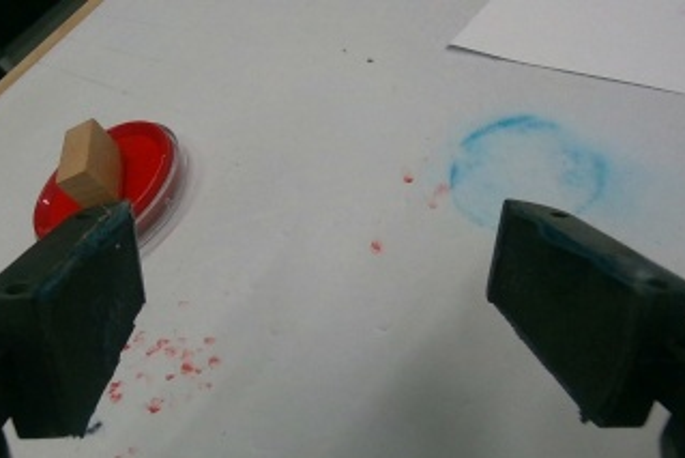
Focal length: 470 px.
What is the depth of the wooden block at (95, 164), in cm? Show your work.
Real size ~ 2.6 cm
Edge pixels: (59, 164), (121, 164)
Apparent size = 121 - 59 = 62 px
Depth = focal length * real size / apparent size = 470 * 2.6 / 62 = 19.7 cm
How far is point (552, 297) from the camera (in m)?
0.086
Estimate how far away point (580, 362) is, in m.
0.079
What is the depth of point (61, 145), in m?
0.284
